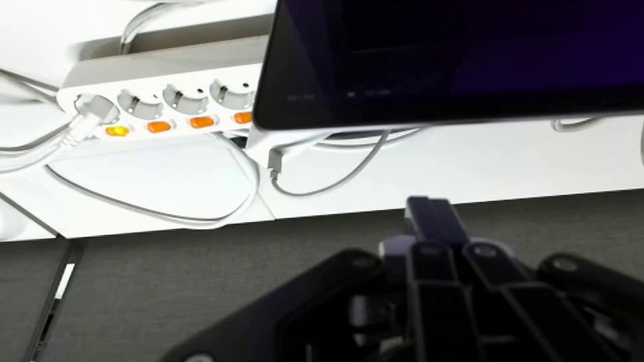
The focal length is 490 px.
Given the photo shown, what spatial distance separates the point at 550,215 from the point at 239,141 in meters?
0.39

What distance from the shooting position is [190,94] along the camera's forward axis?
0.42m

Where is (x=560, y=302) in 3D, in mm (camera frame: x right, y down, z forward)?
(48, 25, 97)

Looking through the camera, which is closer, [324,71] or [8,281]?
[324,71]

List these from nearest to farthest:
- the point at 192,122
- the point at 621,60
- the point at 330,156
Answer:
the point at 621,60, the point at 192,122, the point at 330,156

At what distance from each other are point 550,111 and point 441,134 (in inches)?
13.79

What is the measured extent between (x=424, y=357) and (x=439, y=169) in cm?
49.0

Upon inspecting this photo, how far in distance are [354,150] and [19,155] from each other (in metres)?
0.37

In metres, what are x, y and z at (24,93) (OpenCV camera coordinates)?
(-0.285, -0.084, 0.482)

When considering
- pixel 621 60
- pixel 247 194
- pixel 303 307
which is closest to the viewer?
pixel 303 307

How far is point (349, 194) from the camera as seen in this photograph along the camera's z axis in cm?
60.6

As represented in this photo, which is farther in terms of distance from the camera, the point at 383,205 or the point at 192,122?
the point at 383,205

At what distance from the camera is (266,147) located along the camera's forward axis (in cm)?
33.1

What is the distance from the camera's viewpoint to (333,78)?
180 mm

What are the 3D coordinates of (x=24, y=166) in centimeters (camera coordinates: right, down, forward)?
(-34.1, -1.7, 57.7)

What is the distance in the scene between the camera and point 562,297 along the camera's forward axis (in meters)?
0.10

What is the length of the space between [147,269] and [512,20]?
62.6cm

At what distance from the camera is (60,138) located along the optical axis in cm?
52.4

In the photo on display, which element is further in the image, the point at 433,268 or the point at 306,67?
the point at 306,67

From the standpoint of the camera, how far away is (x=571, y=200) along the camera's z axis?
1.957 feet

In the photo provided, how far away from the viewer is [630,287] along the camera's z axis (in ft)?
0.36

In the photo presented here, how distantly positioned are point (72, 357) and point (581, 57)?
69.5 cm

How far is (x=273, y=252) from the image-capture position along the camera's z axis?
65.8 cm
